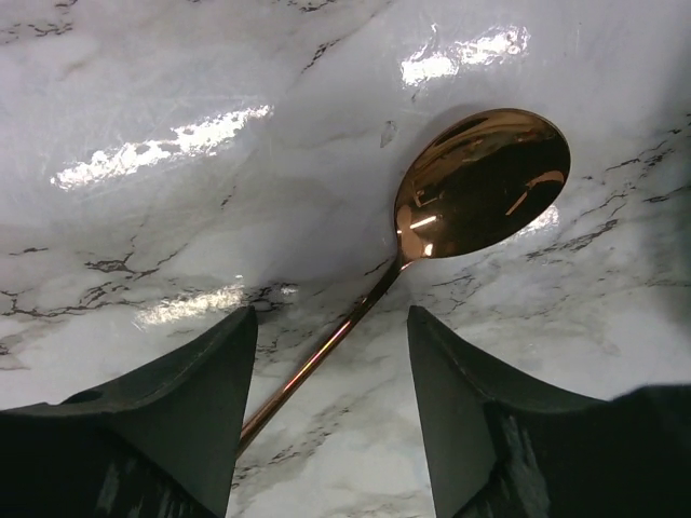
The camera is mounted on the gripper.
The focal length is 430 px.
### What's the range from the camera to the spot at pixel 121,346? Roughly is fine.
Looks like 6 in.

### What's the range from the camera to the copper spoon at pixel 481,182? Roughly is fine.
Looks like 4 in.

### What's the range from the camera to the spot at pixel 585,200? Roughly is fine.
Looks like 5 in.

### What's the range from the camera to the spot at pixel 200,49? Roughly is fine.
Looks like 5 in.

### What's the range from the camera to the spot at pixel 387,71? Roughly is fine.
Looks like 5 in.

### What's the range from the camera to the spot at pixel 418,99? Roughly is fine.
Looks like 5 in.

